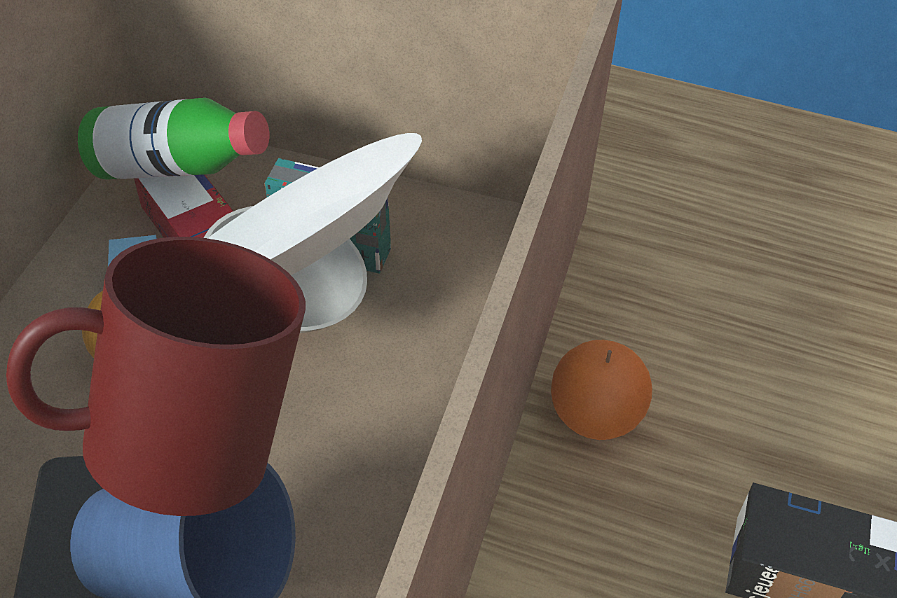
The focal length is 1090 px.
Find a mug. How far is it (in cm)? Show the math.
Pixel: (171, 389)
Edge pixels: (19, 334), (282, 400)
Size in pixels = √((282 − 19)² + (400 − 334)²) = 271 px
Real size ≈ 11.6 cm
Depth = focal length × real size ÷ size in pixels = 1090 × 11.6 ÷ 271 = 46.7 cm
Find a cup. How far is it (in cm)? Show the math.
Pixel: (213, 547)
Edge pixels: (72, 530), (294, 530)
Size in pixels = 294 − 72 = 222 px
Real size ≈ 11.4 cm
Depth = focal length × real size ÷ size in pixels = 1090 × 11.4 ÷ 222 = 56.0 cm
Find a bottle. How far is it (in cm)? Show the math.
Pixel: (167, 138)
Edge pixels: (171, 101), (176, 176)
Size in pixels = √((176 − 171)² + (176 − 101)²) = 75 px
Real size ≈ 5.3 cm
Depth = focal length × real size ÷ size in pixels = 1090 × 5.3 ÷ 75 = 77.0 cm
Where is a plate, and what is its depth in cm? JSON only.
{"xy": [322, 205], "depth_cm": 72.2}
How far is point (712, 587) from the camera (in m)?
0.669
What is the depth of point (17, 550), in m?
0.670
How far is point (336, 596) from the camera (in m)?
0.655
